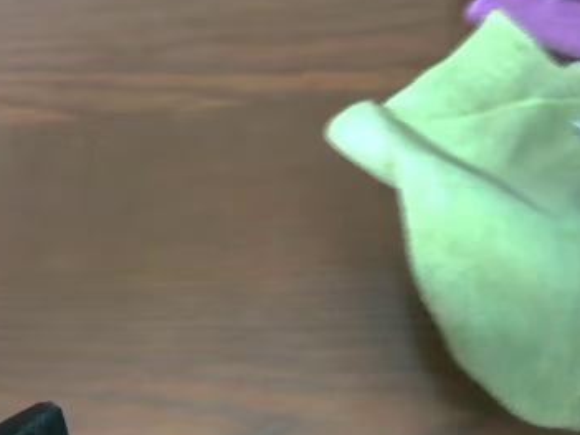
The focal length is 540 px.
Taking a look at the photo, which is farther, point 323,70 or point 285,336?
point 323,70

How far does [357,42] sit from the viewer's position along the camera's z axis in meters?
0.328

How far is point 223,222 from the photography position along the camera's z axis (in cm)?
28.7

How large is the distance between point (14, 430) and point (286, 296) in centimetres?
18.4

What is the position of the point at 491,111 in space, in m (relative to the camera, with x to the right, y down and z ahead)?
(0.104, -0.054, 0.273)

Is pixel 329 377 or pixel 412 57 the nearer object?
pixel 329 377

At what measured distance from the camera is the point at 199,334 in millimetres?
260

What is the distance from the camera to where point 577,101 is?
0.266 meters

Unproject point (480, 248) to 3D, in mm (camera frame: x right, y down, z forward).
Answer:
(73, 12, 201)

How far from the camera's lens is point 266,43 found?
339 mm

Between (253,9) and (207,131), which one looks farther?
(253,9)

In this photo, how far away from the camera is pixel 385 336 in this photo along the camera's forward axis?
0.243 m

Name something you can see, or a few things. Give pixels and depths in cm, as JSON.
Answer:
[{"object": "yellow-green cloth", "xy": [508, 265], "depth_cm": 19.5}]

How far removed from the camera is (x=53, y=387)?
0.853ft

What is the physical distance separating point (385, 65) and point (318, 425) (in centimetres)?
20.5

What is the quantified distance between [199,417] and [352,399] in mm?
70

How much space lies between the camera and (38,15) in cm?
38.6

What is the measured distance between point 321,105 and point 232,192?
0.073 meters
